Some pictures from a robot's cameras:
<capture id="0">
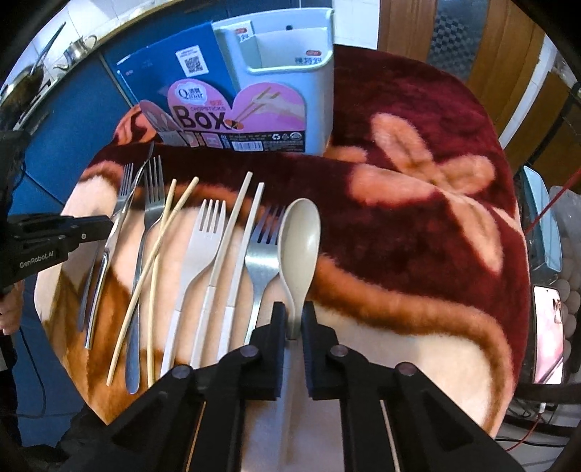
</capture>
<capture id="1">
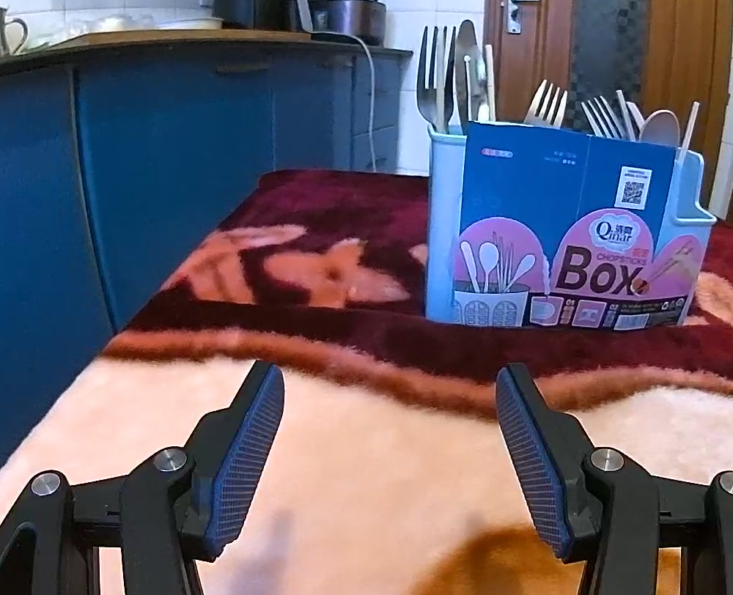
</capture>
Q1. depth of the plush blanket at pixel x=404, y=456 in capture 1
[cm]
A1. 17.8 cm.

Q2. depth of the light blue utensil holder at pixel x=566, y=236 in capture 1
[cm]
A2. 22.6 cm.

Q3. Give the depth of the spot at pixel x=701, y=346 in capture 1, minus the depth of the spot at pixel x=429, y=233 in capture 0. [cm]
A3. 9.8 cm.

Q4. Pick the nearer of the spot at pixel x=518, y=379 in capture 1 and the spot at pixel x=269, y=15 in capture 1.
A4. The spot at pixel x=518, y=379 in capture 1.

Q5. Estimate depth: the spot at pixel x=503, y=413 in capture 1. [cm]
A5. 11.3 cm.

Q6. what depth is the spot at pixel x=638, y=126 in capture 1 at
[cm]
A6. 24.3 cm.

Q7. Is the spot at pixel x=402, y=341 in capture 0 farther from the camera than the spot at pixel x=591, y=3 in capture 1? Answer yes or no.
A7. No.

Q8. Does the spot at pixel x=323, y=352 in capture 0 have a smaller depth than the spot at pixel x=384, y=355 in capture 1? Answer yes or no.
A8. Yes.

